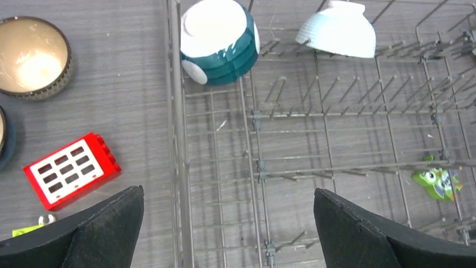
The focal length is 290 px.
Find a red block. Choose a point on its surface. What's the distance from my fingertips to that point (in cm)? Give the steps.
Where the fingertips would meet: pixel (228, 194), depth ≈ 14.9 cm
Red block: pixel (80, 167), depth ≈ 37.2 cm
Ahead = object depth - fingertip depth = 37.2 - 14.9 = 22.3 cm
Right of the fingertips ≈ -19.5 cm
Down from the fingertips ≈ -0.8 cm
Distance = √(ahead² + right² + down²) = √(22.3² + (-19.5)² + (-0.8)²) = 29.6 cm
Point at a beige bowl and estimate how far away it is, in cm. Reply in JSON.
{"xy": [21, 51], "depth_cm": 39.5}
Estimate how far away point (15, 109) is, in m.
0.408
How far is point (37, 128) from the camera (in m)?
0.406
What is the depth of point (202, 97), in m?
0.454
